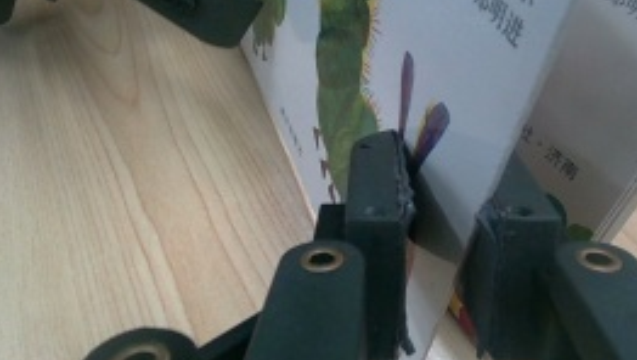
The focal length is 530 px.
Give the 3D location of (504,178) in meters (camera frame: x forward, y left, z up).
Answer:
(0.082, -0.030, 0.000)

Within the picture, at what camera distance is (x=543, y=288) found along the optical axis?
0.238 feet

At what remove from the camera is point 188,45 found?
252mm

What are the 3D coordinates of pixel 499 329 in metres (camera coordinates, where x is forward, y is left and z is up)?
(0.077, -0.027, -0.022)

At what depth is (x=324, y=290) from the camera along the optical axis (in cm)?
6.5

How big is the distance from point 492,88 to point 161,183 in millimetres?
151

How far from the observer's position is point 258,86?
228mm

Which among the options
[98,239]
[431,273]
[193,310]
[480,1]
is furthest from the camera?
[98,239]

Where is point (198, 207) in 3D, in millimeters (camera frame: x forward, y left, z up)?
(190, 41, -9)

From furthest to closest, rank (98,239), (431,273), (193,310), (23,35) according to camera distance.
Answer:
(23,35), (98,239), (193,310), (431,273)

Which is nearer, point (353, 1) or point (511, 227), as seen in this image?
point (511, 227)

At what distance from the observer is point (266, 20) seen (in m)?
0.201

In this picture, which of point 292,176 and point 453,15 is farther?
point 292,176

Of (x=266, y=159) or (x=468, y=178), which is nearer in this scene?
(x=468, y=178)

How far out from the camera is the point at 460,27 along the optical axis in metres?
0.074

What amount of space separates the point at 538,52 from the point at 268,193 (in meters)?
0.138

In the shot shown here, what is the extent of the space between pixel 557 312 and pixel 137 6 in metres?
0.266

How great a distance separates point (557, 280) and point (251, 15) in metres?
0.140

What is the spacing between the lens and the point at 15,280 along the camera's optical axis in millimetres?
178

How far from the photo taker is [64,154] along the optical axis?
0.696 ft

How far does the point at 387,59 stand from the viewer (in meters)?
0.096

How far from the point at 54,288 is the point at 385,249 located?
0.136 metres

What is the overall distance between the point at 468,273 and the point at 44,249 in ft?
0.495
